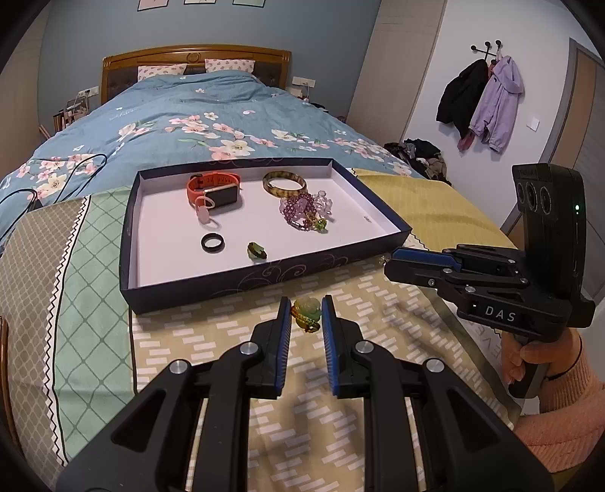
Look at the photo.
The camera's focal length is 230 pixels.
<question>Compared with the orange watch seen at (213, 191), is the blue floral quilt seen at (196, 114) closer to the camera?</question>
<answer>no</answer>
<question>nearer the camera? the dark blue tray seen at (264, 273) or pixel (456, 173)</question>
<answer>the dark blue tray seen at (264, 273)</answer>
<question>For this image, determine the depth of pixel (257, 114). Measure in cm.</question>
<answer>roughly 99.8 centimeters</answer>
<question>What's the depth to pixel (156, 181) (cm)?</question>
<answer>roughly 25.1 centimeters</answer>
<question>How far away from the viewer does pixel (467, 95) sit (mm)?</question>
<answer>roughly 1070 millimeters</answer>
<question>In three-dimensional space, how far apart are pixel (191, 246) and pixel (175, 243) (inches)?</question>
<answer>roughly 0.7 inches</answer>
